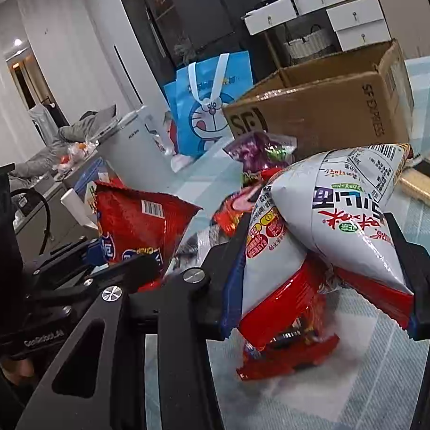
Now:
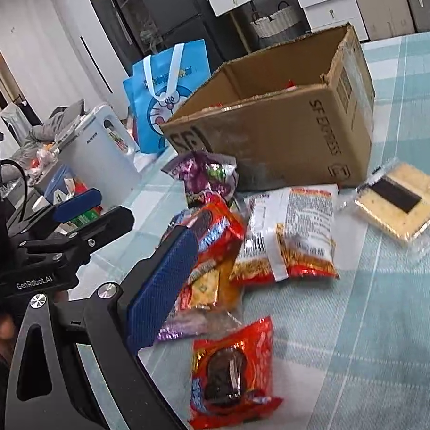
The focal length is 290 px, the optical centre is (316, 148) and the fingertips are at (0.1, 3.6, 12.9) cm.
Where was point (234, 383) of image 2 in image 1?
[294, 323]
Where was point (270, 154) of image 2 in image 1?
[323, 136]
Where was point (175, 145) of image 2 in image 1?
[233, 129]
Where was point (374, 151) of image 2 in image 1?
[413, 144]
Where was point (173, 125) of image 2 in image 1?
[235, 105]
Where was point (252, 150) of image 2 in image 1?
[307, 133]
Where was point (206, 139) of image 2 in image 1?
[265, 121]
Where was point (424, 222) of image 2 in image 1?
out of view
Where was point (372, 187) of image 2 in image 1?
[413, 167]
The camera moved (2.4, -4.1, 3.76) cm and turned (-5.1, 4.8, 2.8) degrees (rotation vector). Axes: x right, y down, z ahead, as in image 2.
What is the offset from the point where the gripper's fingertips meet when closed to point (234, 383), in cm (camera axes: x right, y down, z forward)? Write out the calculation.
Match in image 1: (294, 323)
Lens distortion: too large to triangulate
Depth by eye ≈ 11.5 cm
Right of the camera ≈ -4.5 cm
Down from the camera ≈ 13.0 cm
Offset = (right, down, depth) − fingertips = (-4.5, 13.0, 11.5) − (0.1, 3.6, 12.9) = (-4.6, 9.4, -1.4) cm
Between the fingers? no
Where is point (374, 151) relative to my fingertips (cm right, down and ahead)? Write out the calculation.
Match in image 1: (413, 144)
Lens distortion: small
Corrected for the turn = (413, 144) rotated by (5.1, -4.8, -2.8) degrees = (386, 114)
Parallax in y = 114 − 151 = -37 px
Pixels from centre = 114 − 148 = -34 px
Depth = (focal length × move down − pixels from centre × move ahead) ÷ parallax = (290 × (-4.1) − (-34) × 3.76) ÷ (-37) = (-1189 − (-127.84)) ÷ (-37) = -1061.16 ÷ (-37) = 28.7 cm
Right of the camera = (x − centre x) × depth ÷ focal length = (374 − 316) × 28.7 ÷ 290 = 5.7 cm
Down from the camera = (y − centre y) × depth ÷ focal length = (151 − 148) × 28.7 ÷ 290 = 0.3 cm
Offset = (right, down, depth) − fingertips = (5.7, 0.3, 28.7) − (0.1, 3.6, 12.9) = (5.6, -3.3, 15.8) cm
Between the fingers? no
